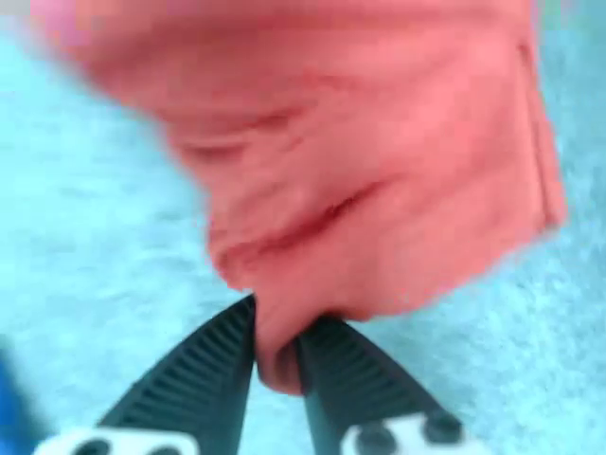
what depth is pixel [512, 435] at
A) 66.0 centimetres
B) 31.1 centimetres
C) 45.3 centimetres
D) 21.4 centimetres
D
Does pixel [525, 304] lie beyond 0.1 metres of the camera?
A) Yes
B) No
A
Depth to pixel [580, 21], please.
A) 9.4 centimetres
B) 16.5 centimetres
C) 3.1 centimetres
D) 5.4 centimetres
B
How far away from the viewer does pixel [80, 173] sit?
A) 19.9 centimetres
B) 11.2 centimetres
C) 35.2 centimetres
A
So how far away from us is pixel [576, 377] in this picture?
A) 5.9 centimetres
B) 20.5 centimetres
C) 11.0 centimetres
B
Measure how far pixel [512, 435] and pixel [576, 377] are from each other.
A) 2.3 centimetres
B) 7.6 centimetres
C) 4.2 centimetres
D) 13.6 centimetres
C
